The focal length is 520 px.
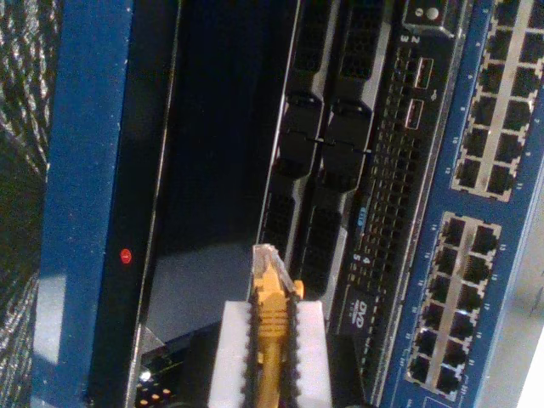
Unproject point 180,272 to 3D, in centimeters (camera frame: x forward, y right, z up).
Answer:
(43.4, -8.2, -5.9)

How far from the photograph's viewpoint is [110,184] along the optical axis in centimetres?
35.8

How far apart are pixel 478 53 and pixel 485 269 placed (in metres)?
0.099

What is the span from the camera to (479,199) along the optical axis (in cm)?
24.0

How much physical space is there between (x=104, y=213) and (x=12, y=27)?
13.9 cm

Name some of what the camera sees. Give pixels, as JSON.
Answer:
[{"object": "cable", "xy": [270, 310]}]

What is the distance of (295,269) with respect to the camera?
28.0 centimetres

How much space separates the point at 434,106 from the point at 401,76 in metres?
0.022

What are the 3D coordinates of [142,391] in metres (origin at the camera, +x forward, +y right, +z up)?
(0.432, -0.112, -0.157)

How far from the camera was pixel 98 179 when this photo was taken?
352 millimetres

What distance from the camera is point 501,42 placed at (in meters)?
0.236

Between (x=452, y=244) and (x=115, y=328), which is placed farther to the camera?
(x=115, y=328)

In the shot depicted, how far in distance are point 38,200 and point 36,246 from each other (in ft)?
0.093

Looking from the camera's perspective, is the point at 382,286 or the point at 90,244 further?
the point at 90,244

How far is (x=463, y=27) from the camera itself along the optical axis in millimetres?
240

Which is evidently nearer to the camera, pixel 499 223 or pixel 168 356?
pixel 499 223

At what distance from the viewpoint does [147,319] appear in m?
0.405

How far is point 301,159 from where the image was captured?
279 millimetres
